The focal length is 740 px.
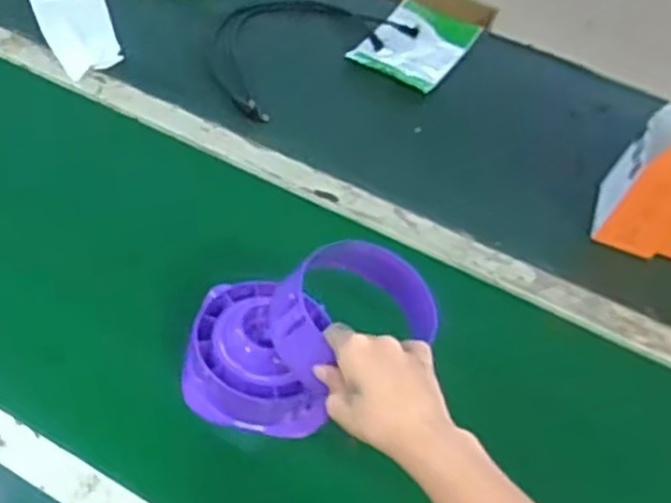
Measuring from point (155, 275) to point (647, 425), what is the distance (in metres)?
0.557

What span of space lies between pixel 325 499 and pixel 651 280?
452 millimetres

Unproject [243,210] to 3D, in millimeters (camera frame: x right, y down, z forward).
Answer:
(-109, -47, 861)

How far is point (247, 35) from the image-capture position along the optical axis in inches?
40.76

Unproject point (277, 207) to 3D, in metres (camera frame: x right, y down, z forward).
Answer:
(-0.070, -0.050, 0.854)

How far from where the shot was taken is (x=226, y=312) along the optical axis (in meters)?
0.668

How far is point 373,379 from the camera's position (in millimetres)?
489

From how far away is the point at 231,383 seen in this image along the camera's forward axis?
63.3 centimetres

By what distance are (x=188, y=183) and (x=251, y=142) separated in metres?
0.093

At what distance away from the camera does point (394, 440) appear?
1.507 feet

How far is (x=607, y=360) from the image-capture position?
84.4cm

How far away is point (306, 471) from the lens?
78.5 cm

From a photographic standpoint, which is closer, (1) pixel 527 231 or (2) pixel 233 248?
(2) pixel 233 248

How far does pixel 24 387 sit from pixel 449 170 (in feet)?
1.923

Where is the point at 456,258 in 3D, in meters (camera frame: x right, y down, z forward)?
(0.127, 0.010, 0.865)

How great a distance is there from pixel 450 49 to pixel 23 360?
71.9 cm

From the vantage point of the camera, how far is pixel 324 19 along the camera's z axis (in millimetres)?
1111

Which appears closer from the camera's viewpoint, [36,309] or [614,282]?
[36,309]

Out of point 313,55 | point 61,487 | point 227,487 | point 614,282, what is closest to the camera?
point 61,487

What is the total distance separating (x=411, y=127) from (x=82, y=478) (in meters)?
0.620

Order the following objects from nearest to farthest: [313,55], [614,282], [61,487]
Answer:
[61,487] → [614,282] → [313,55]

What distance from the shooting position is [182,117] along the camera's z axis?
901mm

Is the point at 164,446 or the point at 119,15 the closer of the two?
the point at 164,446
